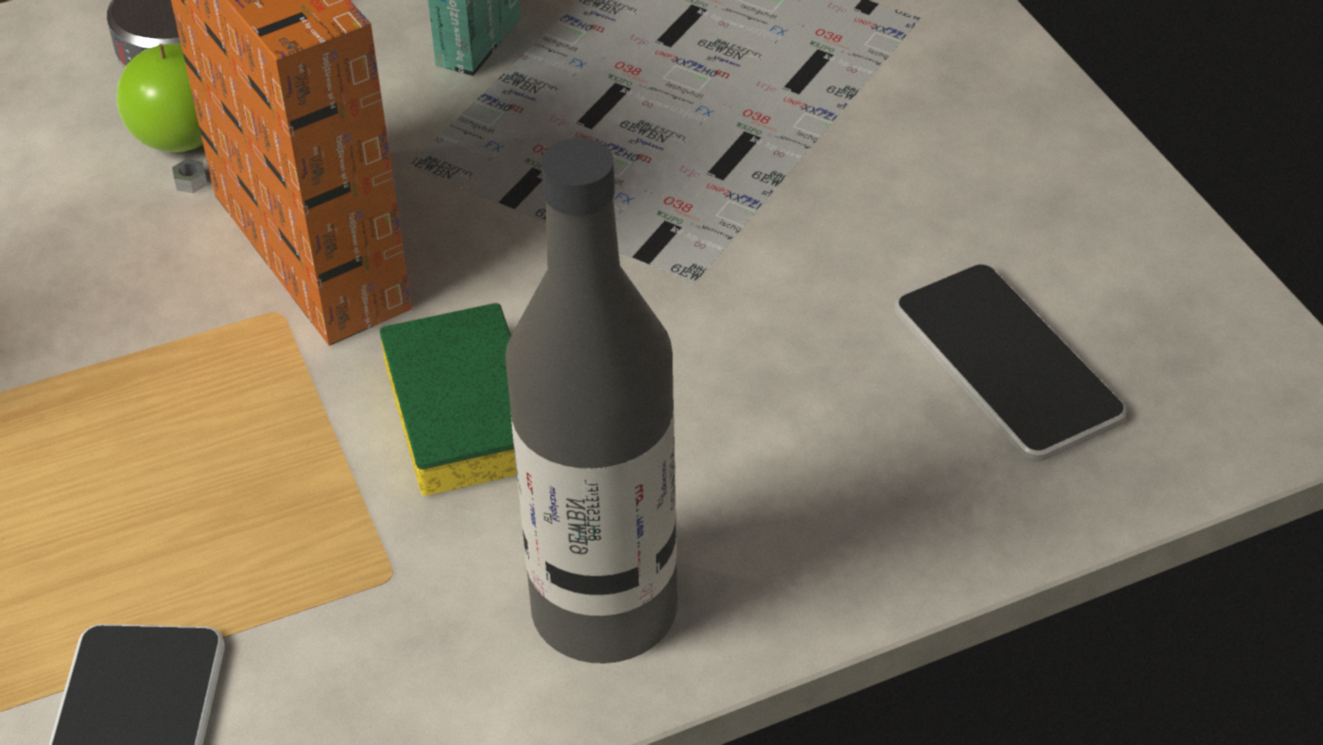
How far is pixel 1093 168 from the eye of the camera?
4.391ft

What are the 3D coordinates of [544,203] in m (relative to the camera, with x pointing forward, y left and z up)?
(1.324, 0.072, 0.104)

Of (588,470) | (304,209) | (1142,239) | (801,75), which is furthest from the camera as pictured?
(801,75)

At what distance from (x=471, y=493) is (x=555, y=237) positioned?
0.944 ft

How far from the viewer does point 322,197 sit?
1167 mm

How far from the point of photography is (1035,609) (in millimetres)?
1124

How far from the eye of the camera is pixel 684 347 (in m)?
1.238

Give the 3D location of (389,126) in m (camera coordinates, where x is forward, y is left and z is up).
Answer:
(1.378, 0.174, 0.158)

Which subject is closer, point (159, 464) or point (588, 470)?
point (588, 470)

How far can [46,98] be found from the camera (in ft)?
4.605

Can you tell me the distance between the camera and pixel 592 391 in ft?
3.105

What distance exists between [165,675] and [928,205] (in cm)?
54.1

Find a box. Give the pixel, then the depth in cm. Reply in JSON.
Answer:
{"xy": [301, 150], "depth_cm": 113.8}

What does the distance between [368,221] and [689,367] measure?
0.199 meters

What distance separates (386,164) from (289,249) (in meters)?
0.090

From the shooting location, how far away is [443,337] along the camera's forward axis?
3.960 feet

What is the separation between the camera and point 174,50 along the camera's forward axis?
133.5 cm

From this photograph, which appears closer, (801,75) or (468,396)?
(468,396)
